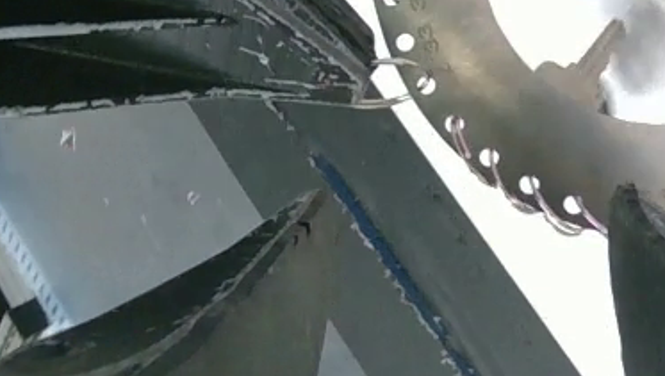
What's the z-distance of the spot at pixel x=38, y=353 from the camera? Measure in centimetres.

About 8.2cm.

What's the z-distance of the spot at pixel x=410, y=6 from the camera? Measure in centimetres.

About 17.8cm.

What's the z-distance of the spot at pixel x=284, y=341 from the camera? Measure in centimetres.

About 11.2cm.

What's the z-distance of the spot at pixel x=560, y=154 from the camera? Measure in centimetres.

About 16.8cm.

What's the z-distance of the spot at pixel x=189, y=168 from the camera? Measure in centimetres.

About 45.9cm.

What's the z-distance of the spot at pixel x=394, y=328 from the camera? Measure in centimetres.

About 37.5cm.

